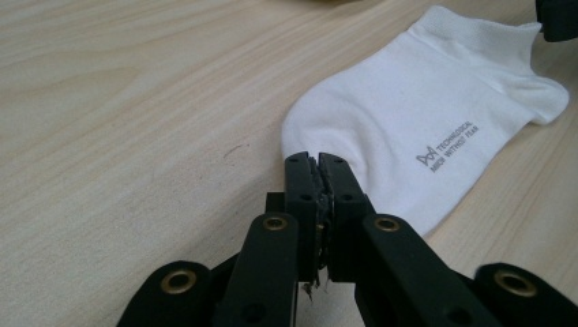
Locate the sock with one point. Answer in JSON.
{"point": [421, 116]}
